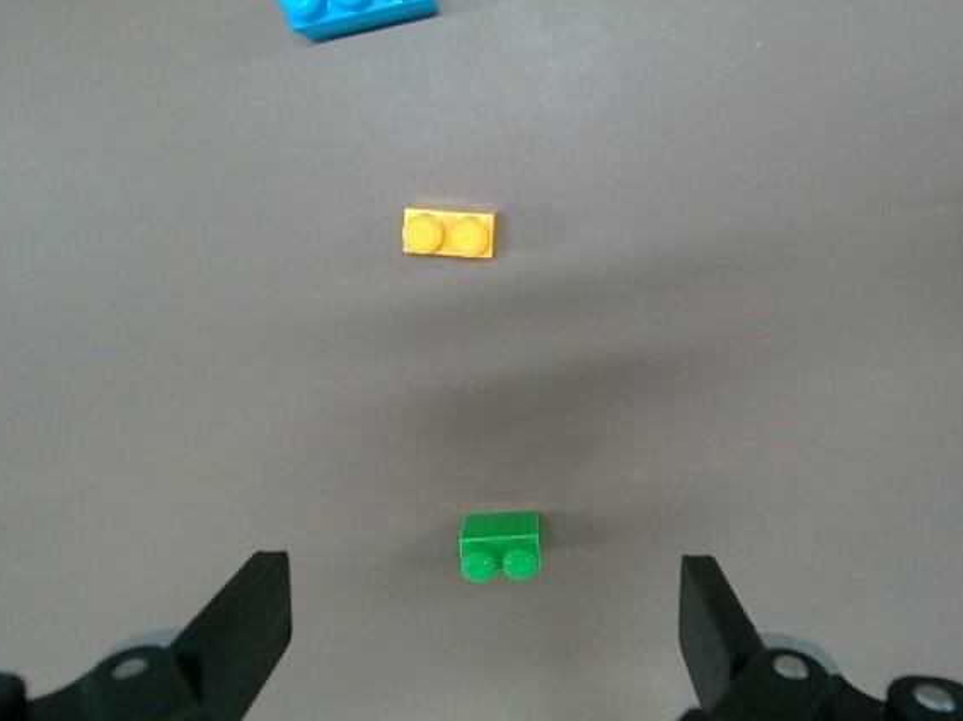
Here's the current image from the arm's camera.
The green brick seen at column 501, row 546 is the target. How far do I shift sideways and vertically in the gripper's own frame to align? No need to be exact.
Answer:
Move 0.01 meters to the left and 0.15 meters down.
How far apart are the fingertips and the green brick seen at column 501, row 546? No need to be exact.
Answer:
Estimated at 0.37 meters.
